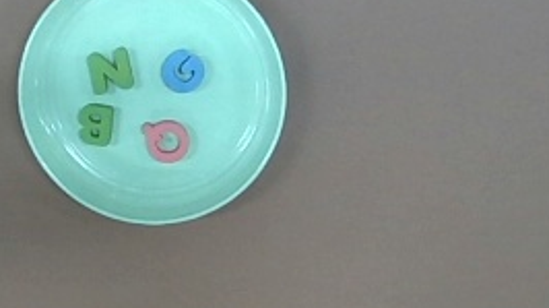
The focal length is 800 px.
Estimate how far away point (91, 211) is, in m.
0.631
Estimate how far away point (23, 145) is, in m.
0.624
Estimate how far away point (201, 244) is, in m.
0.633
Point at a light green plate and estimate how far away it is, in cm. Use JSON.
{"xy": [153, 89], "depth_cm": 61.1}
